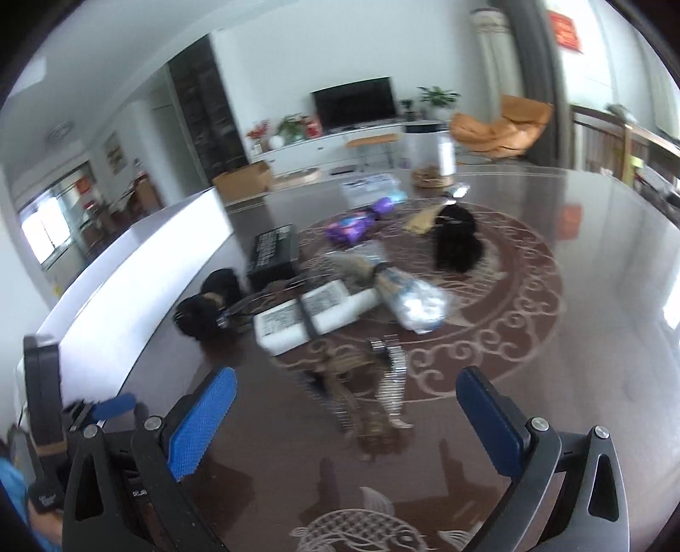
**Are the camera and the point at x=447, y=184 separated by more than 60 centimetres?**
no

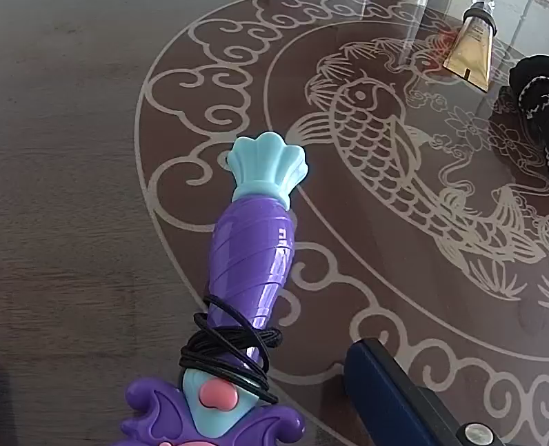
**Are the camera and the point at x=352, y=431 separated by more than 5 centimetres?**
yes

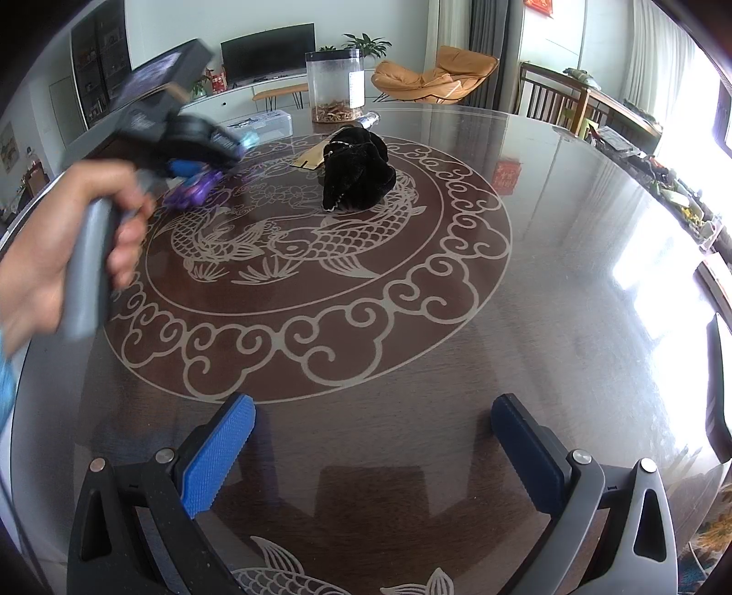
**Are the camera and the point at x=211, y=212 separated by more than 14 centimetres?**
yes

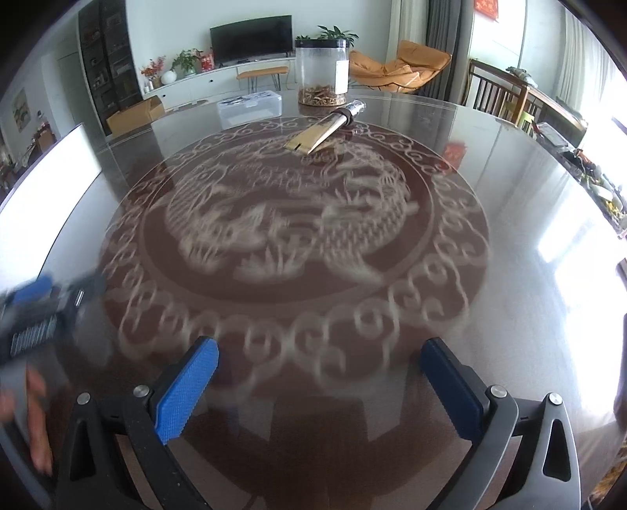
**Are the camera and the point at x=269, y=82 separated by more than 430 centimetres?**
no

